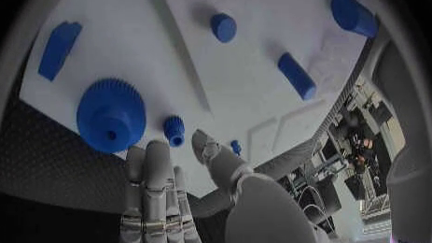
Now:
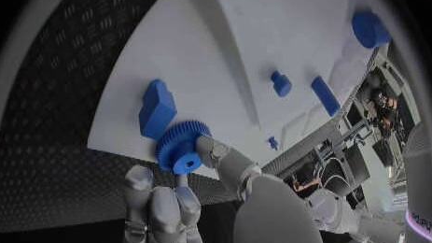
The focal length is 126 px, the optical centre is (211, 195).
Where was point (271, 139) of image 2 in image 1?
[233, 143]
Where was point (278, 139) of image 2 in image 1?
[243, 147]
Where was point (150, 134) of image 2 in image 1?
moved
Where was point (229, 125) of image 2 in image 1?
[170, 102]
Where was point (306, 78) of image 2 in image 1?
[271, 51]
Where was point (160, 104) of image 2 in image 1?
moved
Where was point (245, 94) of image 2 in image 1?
[186, 57]
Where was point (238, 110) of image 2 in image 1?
[179, 80]
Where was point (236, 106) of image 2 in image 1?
[175, 72]
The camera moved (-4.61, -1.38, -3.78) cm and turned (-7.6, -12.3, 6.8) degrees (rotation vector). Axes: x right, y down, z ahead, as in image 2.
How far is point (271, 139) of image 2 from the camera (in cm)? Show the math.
Match in image 1: (233, 143)
Lens distortion: too large to triangulate
Depth ≈ 20.7 cm
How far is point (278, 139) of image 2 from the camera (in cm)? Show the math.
Match in image 1: (243, 147)
Lens distortion: too large to triangulate
Depth ≈ 23.2 cm
